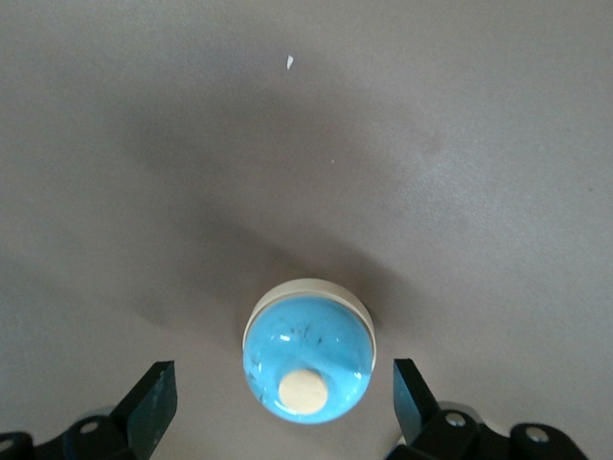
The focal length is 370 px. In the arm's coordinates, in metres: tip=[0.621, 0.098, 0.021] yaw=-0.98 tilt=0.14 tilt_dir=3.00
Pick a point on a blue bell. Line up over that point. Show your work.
Blue bell: pixel (307, 364)
Going straight down, the gripper lands at: (284, 366)
Gap right in the image ~ 0.012 m
Gap up in the image ~ 0.010 m
Image right, in the arm's axes = (cos(yaw), sin(yaw)) = (cos(-0.98), sin(-0.98)) = (0.557, -0.830)
Image up, in the arm's axes = (-sin(yaw), cos(yaw)) = (0.830, 0.557)
Move = gap right * image right + gap up * image up = 0.012 * (0.557, -0.830) + 0.010 * (0.830, 0.557) = (0.015, -0.004) m
Target = tip + move = (0.621, 0.098) + (0.015, -0.004) = (0.636, 0.094) m
Length of the move = sqrt(0.015**2 + (-0.004)**2) = 0.016 m
Lined up before the move (within 0.02 m)? 0.016 < 0.02, so yes
